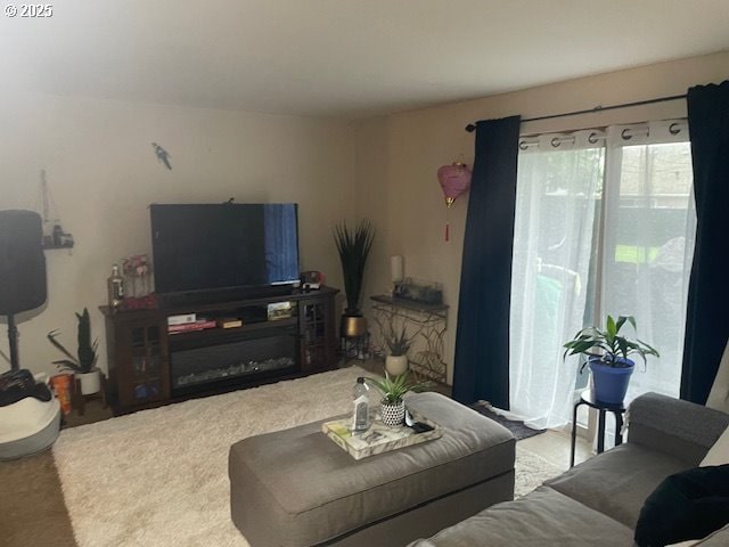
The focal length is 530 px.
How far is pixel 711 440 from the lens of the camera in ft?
7.08

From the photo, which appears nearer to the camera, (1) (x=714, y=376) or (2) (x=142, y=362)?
(1) (x=714, y=376)

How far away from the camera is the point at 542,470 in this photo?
3.01 meters

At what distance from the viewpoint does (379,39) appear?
7.84 ft

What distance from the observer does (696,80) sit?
271 centimetres

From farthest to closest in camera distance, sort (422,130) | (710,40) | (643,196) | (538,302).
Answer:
(422,130) > (538,302) > (643,196) > (710,40)

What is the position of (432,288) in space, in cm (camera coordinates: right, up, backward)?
(57, -13, -445)

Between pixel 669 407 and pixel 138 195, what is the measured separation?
3.83m

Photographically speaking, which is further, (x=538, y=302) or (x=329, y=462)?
(x=538, y=302)

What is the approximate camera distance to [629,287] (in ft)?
10.2

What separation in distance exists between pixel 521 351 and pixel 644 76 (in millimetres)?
1874

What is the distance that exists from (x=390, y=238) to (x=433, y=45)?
259 cm

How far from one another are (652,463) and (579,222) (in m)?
1.57

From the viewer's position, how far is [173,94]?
375 centimetres

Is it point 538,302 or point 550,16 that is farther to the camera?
point 538,302

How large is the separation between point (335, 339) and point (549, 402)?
2012mm

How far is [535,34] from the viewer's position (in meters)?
2.31

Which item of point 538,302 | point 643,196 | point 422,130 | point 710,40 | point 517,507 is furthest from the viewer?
point 422,130

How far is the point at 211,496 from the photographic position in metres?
2.71

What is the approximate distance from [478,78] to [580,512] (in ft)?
7.88

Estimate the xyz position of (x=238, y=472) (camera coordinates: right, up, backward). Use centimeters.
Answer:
(-54, -85, -227)

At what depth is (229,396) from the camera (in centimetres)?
410

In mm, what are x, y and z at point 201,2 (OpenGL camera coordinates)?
(-597, 987, -1941)
